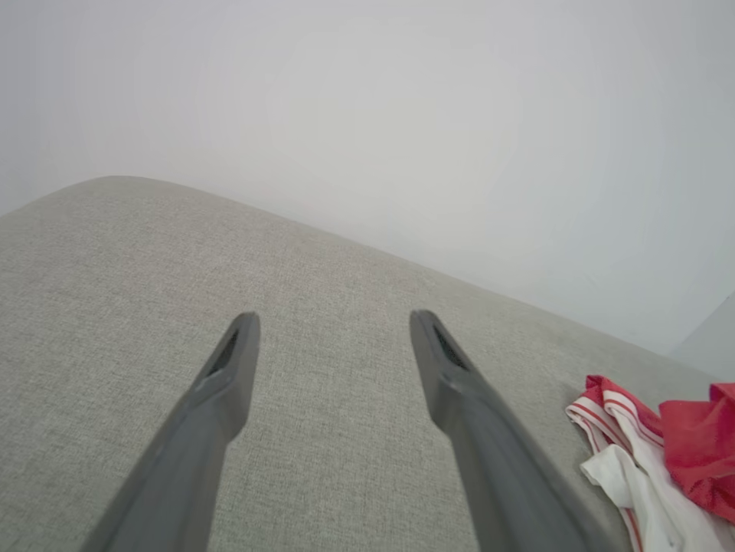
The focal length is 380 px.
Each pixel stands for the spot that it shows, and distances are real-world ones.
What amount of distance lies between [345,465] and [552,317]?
1.221 ft

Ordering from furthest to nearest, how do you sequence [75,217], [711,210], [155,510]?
1. [711,210]
2. [75,217]
3. [155,510]

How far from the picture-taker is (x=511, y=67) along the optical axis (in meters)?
0.52

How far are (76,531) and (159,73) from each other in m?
0.60

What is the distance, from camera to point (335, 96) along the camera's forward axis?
549 mm

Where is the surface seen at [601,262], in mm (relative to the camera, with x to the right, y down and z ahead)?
(411, -25, 690)

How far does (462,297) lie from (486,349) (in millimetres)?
93

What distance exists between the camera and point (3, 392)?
0.18m

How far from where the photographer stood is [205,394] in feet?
0.26

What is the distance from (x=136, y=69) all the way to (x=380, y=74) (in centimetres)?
37.0

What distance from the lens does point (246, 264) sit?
342 millimetres

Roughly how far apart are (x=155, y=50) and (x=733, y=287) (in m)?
1.06

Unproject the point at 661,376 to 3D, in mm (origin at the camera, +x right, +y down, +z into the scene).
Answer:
(346, 118, 465)

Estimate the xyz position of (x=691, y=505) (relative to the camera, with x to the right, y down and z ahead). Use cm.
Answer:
(21.6, 15.3, 26.0)

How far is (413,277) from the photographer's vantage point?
445 millimetres

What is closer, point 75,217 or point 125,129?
point 75,217

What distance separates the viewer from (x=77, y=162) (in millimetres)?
605

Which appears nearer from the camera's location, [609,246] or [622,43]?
[622,43]

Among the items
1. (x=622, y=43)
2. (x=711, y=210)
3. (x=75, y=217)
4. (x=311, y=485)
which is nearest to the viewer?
(x=311, y=485)

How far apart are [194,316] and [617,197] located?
65.8cm

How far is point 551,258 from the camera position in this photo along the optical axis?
688 millimetres

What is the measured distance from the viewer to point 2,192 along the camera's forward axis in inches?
24.95

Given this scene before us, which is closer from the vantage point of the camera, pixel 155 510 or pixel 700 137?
pixel 155 510
